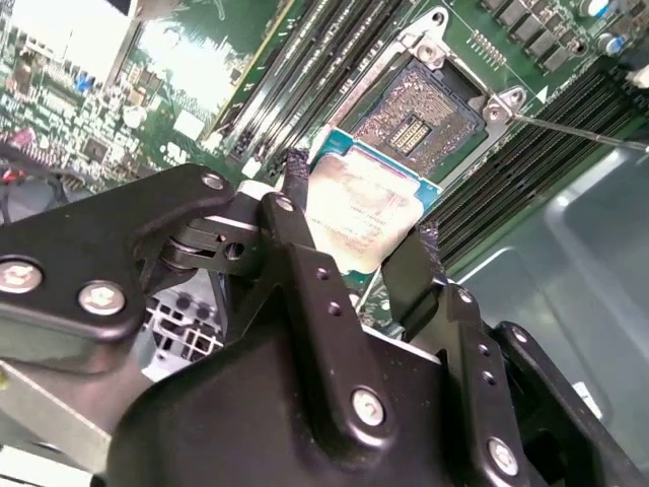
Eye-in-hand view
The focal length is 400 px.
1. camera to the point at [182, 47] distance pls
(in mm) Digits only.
191
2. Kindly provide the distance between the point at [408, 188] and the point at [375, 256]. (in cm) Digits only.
3.0
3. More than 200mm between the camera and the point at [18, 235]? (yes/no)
No
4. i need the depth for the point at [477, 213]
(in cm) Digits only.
23.6
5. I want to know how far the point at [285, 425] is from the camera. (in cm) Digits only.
6.0
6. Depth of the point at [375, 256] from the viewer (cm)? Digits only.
15.6
